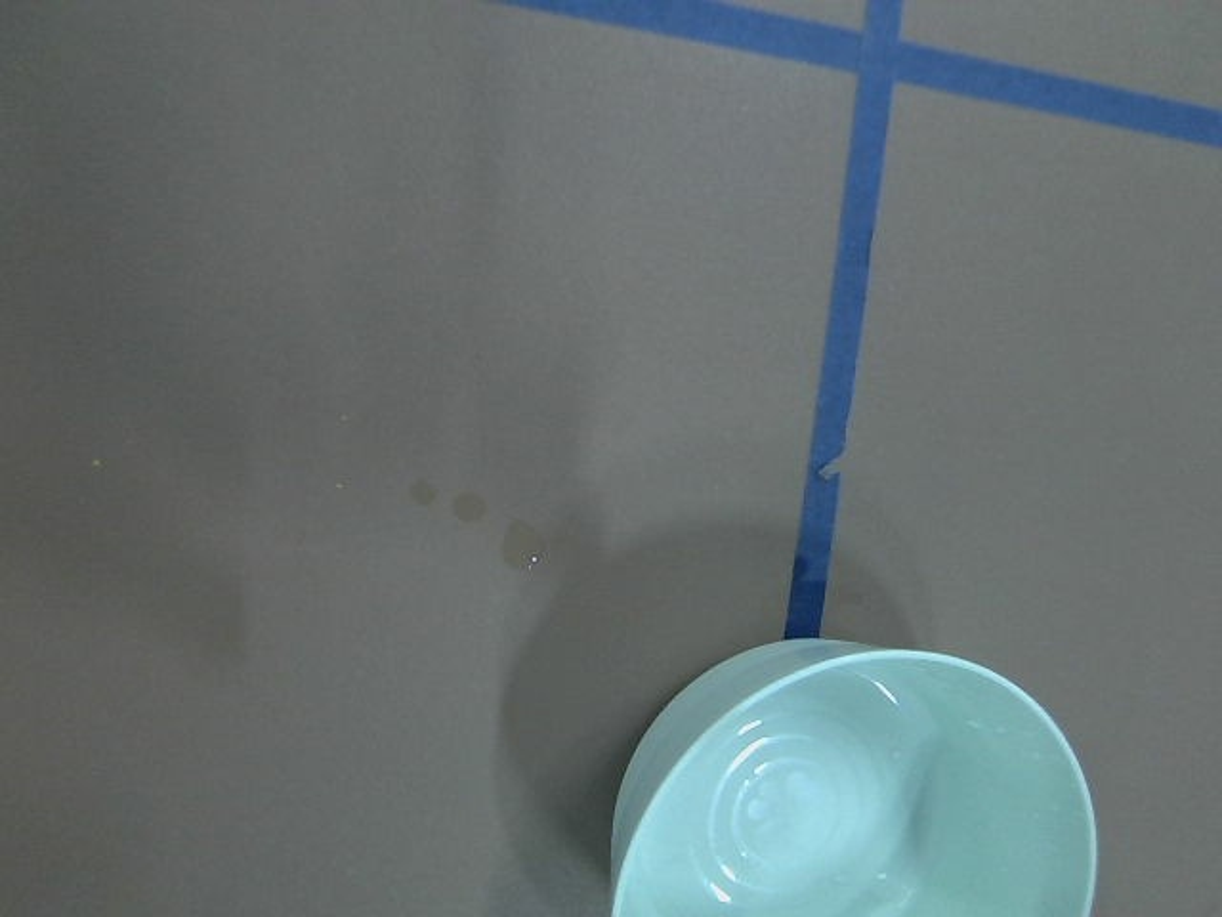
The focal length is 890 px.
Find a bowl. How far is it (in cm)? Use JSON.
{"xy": [821, 778], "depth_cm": 23.4}
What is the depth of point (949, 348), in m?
0.230
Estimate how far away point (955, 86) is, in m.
0.221
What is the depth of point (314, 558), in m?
0.204
